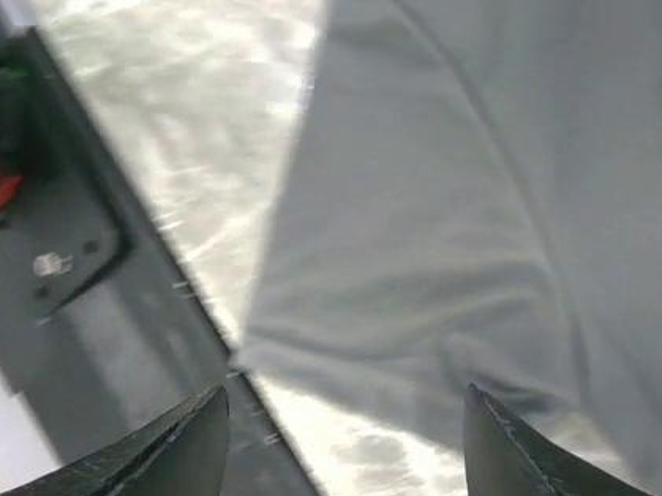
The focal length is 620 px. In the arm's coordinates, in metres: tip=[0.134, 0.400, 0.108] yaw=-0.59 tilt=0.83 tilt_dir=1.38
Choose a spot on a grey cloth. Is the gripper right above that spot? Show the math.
Grey cloth: at (571, 187)
Where the gripper would land: (452, 343)
Error right in the image: about 0.041 m
Error up in the image: about 0.057 m
Image right, in the arm's axes = (cos(yaw), sin(yaw)) = (cos(-0.59), sin(-0.59)) = (0.831, -0.556)
Image up, in the arm's axes = (-sin(yaw), cos(yaw)) = (0.556, 0.831)
Move = error right * image right + error up * image up = 0.041 * (0.831, -0.556) + 0.057 * (0.556, 0.831) = (0.066, 0.025) m
New position = tip + move = (0.134, 0.400) + (0.066, 0.025) = (0.200, 0.425) m
Length of the move = sqrt(0.066^2 + 0.025^2) = 0.071 m
Lined up (within 0.02 m)? 0.071 >= 0.02, so no
